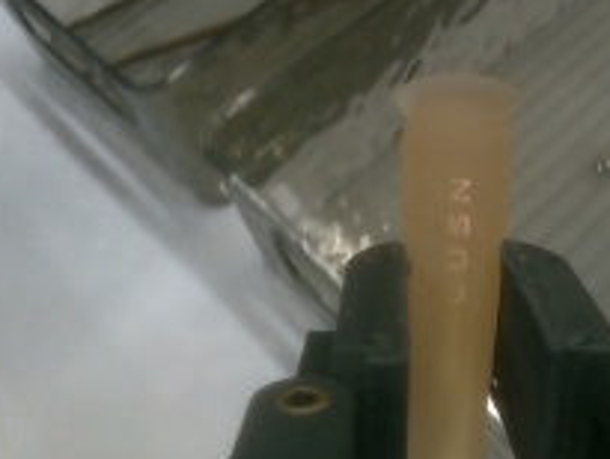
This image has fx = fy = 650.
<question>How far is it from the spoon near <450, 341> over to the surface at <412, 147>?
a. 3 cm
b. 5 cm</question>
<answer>a</answer>
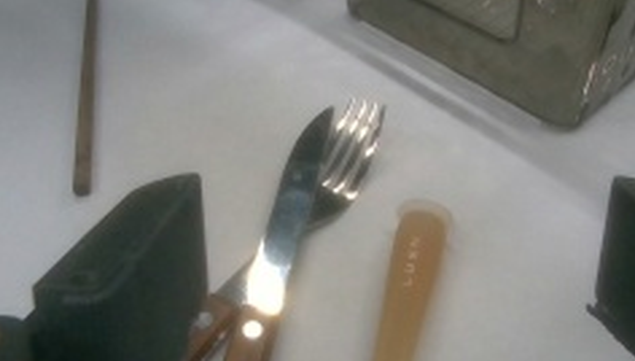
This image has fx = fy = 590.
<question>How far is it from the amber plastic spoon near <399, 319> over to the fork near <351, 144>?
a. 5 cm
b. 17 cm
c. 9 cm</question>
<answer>c</answer>
